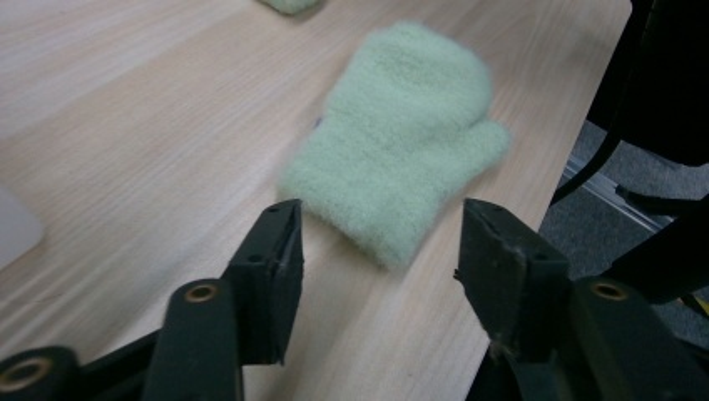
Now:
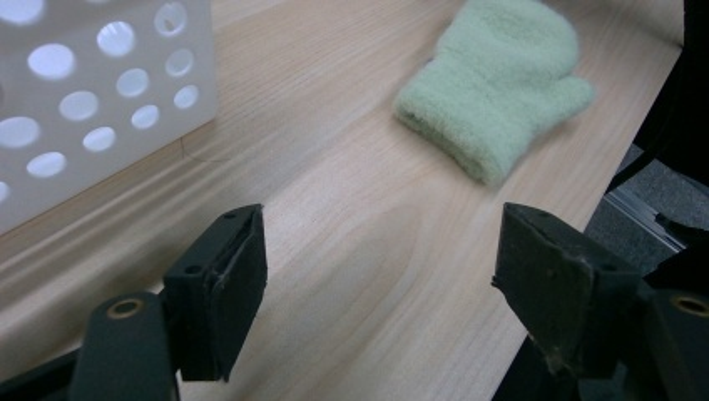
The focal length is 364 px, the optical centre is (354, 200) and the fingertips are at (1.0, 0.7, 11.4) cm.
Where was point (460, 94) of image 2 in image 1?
[349, 169]
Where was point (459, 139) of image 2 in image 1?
[347, 229]
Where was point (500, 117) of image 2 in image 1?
[399, 190]
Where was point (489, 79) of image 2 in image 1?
[383, 144]
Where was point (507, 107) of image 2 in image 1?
[407, 176]
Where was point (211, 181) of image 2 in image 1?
[35, 330]
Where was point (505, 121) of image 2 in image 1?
[405, 194]
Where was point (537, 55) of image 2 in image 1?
[442, 104]
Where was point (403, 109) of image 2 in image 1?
[281, 197]
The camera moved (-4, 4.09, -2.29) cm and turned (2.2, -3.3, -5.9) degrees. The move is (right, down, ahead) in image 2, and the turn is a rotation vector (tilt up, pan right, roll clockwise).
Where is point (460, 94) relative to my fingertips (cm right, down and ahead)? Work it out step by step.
In image 1: (349, 169)
Lens distortion: small
Corrected for the turn = (349, 169) rotated by (-2.2, 3.3, 5.9) degrees = (372, 184)
Parallax in y = 184 - 94 = 90 px
Pixels from centre = 184 - 200 = -16 px
Depth = (focal length * move down - pixels from centre * move ahead) / parallax = (364 * 4.09 - (-16) * (-2.29)) / 90 = (1488.76 - 36.64) / 90 = 1452.12 / 90 = 16.1 cm
Right of the camera = (x - centre x) * depth / focal length = (460 - 354) * 16.1 / 364 = 4.7 cm
Down from the camera = (y - centre y) * depth / focal length = (94 - 200) * 16.1 / 364 = -4.7 cm
From the fingertips = (right, down, depth) - fingertips = (4.7, -4.7, 16.1) - (1.0, 0.7, 11.4) = (3.7, -5.4, 4.7) cm
If I closed now, would that point be between the fingertips? no
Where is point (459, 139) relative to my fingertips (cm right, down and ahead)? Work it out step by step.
In image 1: (347, 229)
Lens distortion: small
Corrected for the turn = (347, 229) rotated by (-2.2, 3.3, 5.9) degrees = (364, 243)
Parallax in y = 243 - 139 = 104 px
Pixels from centre = 243 - 200 = 43 px
Depth = (focal length * move down - pixels from centre * move ahead) / parallax = (364 * 4.09 - 43 * (-2.29)) / 104 = (1488.76 - (-98.47)) / 104 = 1587.23 / 104 = 15.3 cm
Right of the camera = (x - centre x) * depth / focal length = (459 - 354) * 15.3 / 364 = 4.4 cm
Down from the camera = (y - centre y) * depth / focal length = (139 - 200) * 15.3 / 364 = -2.6 cm
From the fingertips = (right, down, depth) - fingertips = (4.4, -2.6, 15.3) - (1.0, 0.7, 11.4) = (3.4, -3.3, 3.9) cm
If I closed now, would that point be between the fingertips? no
